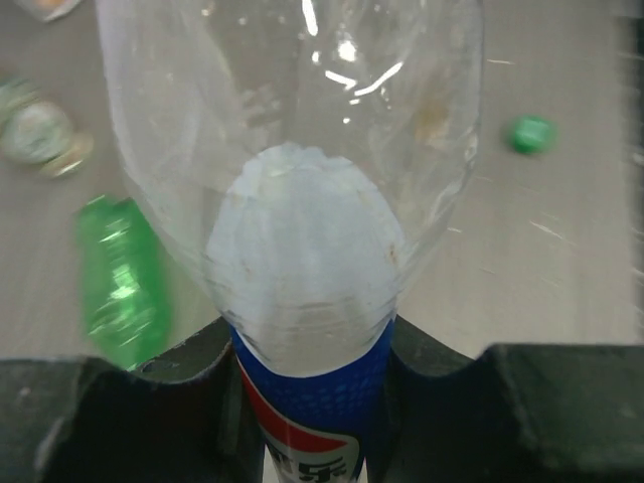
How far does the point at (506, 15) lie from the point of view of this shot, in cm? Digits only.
35.4

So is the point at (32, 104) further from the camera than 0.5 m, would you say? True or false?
false

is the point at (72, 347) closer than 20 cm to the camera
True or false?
false

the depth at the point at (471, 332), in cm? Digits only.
28.5

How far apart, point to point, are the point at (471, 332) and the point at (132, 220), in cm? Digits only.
27.3

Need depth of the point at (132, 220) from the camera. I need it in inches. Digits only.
12.3

